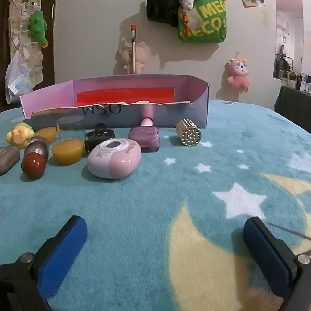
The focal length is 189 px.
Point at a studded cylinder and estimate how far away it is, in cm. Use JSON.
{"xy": [188, 132], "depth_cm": 21.4}
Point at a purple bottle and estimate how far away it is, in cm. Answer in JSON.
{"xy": [145, 138], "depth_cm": 20.2}
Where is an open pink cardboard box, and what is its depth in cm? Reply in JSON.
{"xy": [115, 110], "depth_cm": 25.4}
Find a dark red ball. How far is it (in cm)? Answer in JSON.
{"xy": [34, 165], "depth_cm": 14.8}
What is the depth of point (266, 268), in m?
0.073
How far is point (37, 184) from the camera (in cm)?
15.0
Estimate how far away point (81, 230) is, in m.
0.098
